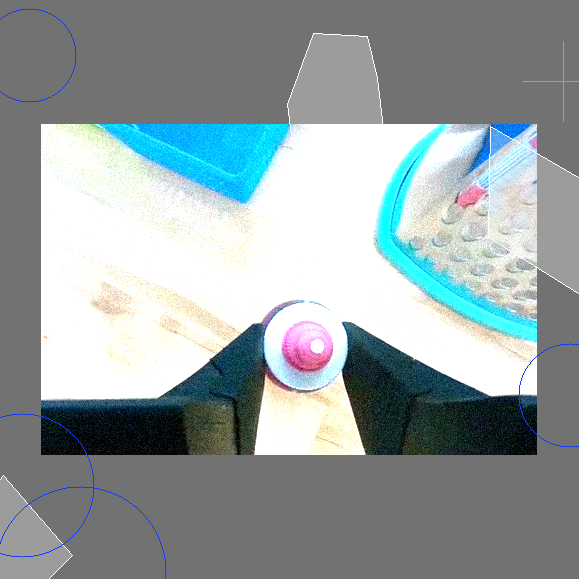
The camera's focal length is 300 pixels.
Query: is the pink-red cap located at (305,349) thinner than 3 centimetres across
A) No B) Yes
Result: B)
